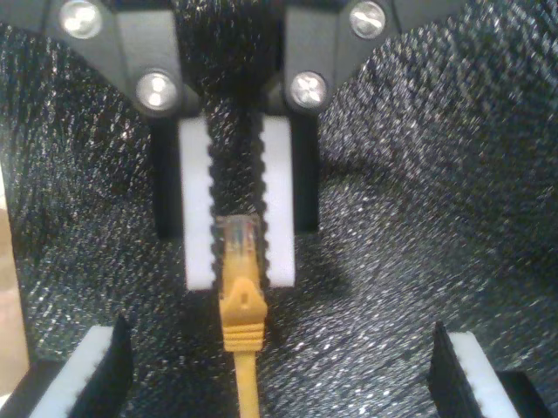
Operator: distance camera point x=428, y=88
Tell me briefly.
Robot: In camera coordinates, point x=428, y=88 has a depth of 0.404 metres.
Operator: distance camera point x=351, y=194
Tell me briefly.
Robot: In camera coordinates, point x=351, y=194 has a depth of 0.399 metres.
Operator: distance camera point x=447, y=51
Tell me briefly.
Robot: In camera coordinates, point x=447, y=51 has a depth of 0.404 metres.
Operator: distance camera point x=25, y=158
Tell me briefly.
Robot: In camera coordinates, point x=25, y=158 has a depth of 0.407 metres.
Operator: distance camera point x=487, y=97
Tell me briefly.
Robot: In camera coordinates, point x=487, y=97 has a depth of 0.403 metres.
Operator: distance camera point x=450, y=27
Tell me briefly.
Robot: In camera coordinates, point x=450, y=27 has a depth of 0.405 metres.
